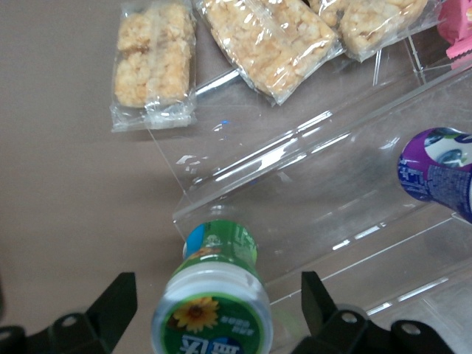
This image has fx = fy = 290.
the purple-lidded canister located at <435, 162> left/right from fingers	12cm right
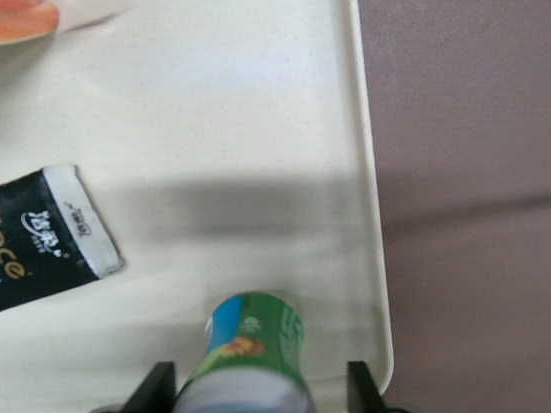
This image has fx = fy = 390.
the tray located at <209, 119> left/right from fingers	3cm left
